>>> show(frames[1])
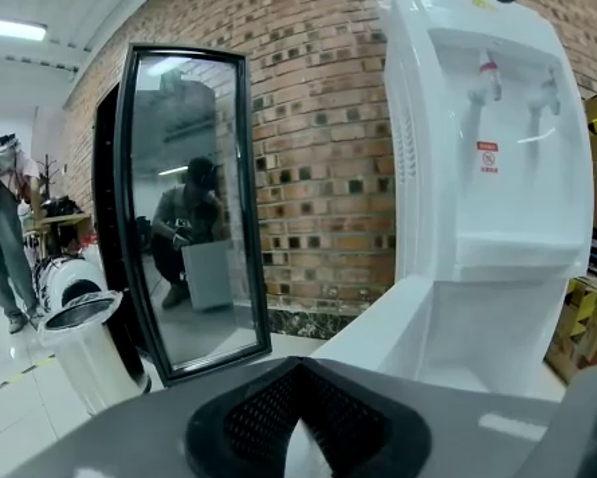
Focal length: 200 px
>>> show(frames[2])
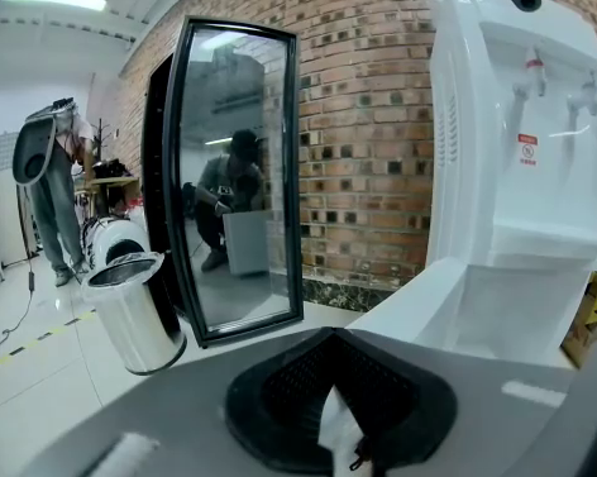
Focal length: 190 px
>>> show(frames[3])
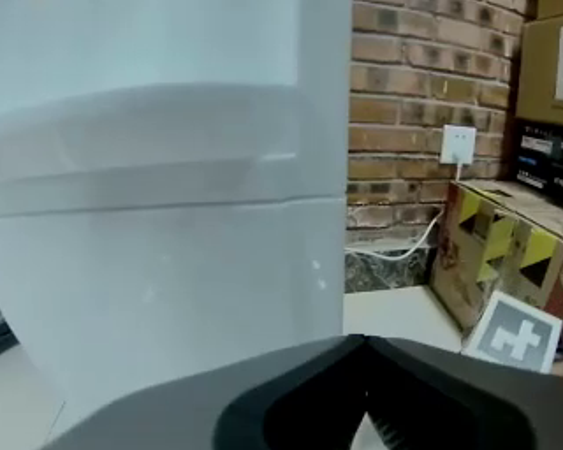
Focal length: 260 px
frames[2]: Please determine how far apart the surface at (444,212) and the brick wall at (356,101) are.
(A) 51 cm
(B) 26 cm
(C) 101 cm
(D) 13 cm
(A) 51 cm
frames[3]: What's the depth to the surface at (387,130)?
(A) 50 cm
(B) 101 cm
(A) 50 cm
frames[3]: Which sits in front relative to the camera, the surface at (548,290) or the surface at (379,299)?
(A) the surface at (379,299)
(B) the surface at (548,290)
(B) the surface at (548,290)
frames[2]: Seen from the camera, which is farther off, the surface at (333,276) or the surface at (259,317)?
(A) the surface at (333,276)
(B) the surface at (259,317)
(A) the surface at (333,276)
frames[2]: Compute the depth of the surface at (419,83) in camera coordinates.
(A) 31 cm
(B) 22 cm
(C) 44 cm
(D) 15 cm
(C) 44 cm
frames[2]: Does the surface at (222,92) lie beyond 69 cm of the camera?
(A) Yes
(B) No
(B) No
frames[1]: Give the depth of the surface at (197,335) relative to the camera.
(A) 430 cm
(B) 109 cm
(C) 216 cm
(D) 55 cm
(D) 55 cm
